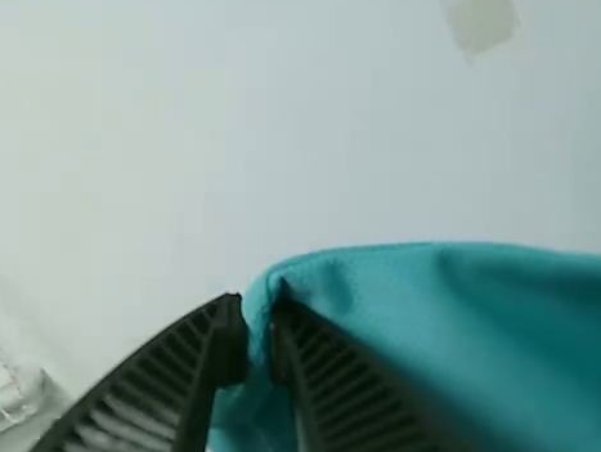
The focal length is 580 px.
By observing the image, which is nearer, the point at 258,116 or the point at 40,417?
the point at 258,116

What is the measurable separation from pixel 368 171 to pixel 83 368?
353 mm

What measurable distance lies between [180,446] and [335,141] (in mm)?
480

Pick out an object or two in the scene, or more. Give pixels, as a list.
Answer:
- teal shirt (493, 343)

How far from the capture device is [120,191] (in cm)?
55.4

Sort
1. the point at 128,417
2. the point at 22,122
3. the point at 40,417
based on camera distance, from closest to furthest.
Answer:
the point at 128,417 < the point at 22,122 < the point at 40,417

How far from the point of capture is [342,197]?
564 millimetres

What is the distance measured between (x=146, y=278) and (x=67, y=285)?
7.8 cm

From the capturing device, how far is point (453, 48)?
1.747 ft

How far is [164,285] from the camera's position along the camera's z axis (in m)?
0.580

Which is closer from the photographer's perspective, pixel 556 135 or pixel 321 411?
pixel 321 411

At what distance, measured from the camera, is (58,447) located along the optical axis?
0.085 metres

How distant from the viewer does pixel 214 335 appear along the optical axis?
0.115 metres

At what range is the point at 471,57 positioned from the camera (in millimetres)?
536

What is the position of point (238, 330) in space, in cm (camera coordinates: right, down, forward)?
(-1.3, 2.2, 12.0)

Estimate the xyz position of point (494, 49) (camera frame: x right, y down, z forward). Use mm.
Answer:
(177, -161, 535)

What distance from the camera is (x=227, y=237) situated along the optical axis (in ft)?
1.873

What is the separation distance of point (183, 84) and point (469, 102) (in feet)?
0.871
